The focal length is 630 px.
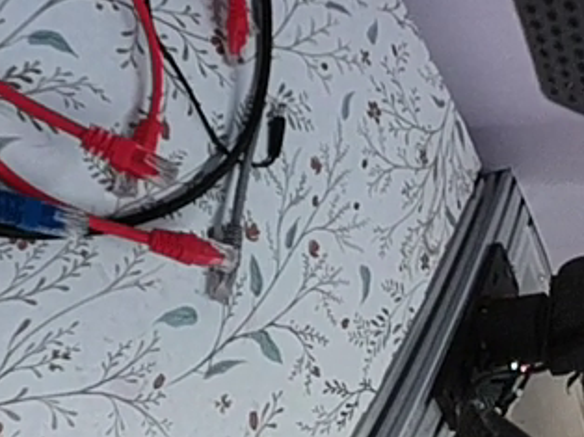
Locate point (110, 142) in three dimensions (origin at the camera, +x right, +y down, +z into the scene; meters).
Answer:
(-0.077, -0.032, 0.261)

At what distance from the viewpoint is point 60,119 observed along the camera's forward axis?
0.837 ft

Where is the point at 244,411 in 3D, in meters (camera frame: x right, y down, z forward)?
(-0.024, 0.108, 0.342)

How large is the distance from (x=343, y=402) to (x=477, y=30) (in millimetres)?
415

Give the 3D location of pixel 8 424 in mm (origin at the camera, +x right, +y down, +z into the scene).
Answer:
(-115, 91, 240)

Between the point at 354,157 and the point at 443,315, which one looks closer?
the point at 354,157

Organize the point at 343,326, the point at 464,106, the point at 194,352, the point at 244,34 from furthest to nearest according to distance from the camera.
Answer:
the point at 464,106 → the point at 343,326 → the point at 244,34 → the point at 194,352

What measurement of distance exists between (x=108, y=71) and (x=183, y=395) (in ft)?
0.558

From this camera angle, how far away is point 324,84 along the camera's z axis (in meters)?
0.450

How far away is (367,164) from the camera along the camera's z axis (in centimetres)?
47.5

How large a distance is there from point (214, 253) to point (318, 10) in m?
0.246

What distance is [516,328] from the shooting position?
527mm

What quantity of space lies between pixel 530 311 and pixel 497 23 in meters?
0.291

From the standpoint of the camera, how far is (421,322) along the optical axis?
0.497 meters

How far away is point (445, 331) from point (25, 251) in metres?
0.366

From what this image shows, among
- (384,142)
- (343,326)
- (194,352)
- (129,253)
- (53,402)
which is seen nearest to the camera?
(53,402)

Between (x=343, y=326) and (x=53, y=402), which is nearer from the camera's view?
(x=53, y=402)

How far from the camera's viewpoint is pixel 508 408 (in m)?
0.605

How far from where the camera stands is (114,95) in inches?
12.10

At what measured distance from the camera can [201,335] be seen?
0.328m

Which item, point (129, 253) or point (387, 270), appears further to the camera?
point (387, 270)

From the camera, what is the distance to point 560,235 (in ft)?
2.411

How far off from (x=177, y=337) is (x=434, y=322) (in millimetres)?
264
